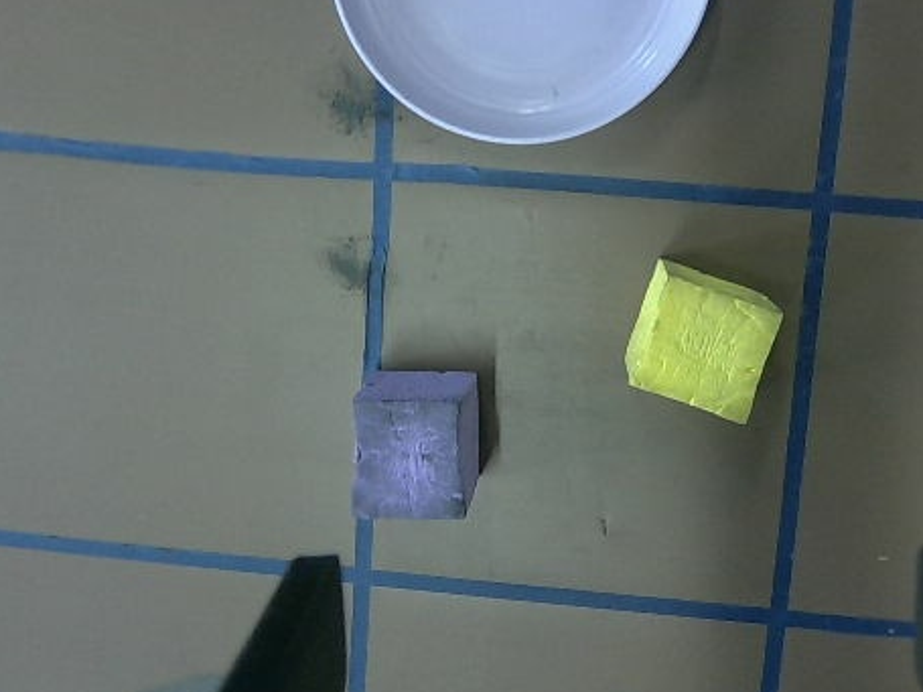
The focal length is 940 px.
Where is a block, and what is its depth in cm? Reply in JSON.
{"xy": [414, 417], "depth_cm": 47.6}
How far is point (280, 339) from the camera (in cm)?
53.7
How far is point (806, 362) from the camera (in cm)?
51.8
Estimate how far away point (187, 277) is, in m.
0.537
